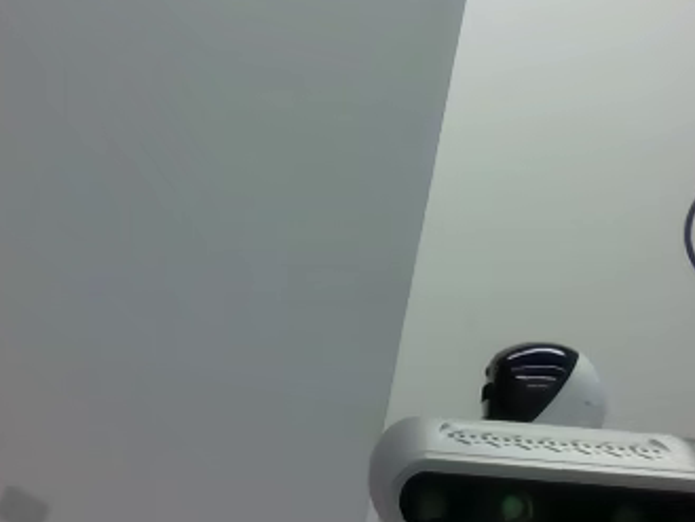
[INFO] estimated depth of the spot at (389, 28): 0.86 meters
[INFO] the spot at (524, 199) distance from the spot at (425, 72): 2.45 meters
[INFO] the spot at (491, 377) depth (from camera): 2.13 meters
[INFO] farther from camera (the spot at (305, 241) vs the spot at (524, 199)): the spot at (524, 199)
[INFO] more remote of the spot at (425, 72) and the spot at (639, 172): the spot at (639, 172)
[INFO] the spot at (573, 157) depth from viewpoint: 3.32 meters
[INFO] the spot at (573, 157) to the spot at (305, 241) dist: 2.58 meters
